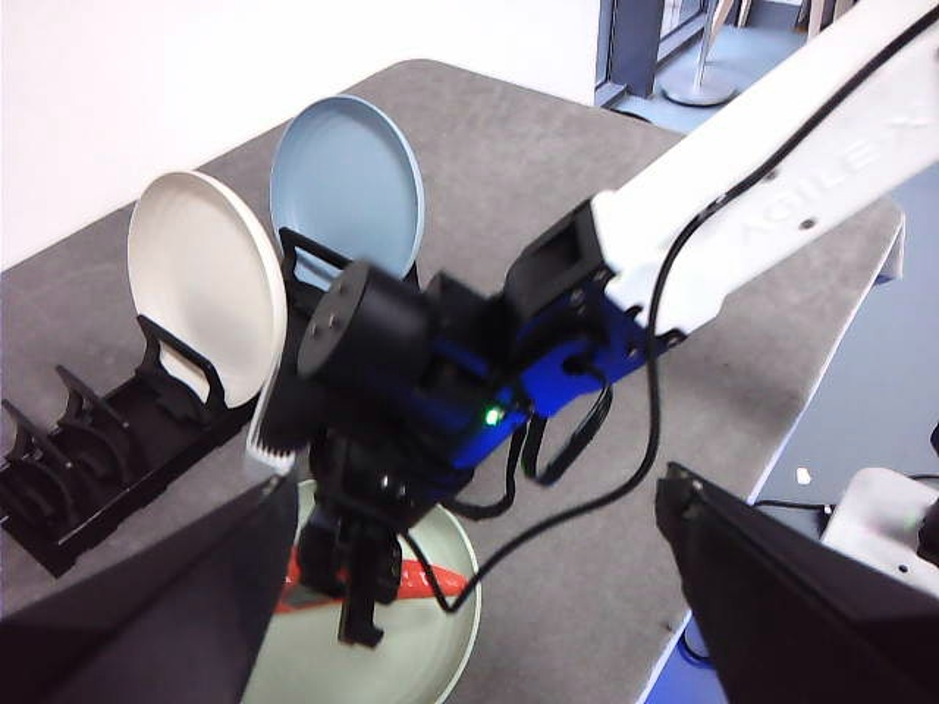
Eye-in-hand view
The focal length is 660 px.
How much left-right adjustment before the fingers are lined up with the carrot?

left 4.3 cm

remaining fingertip advance to the carrot?

26.1 cm

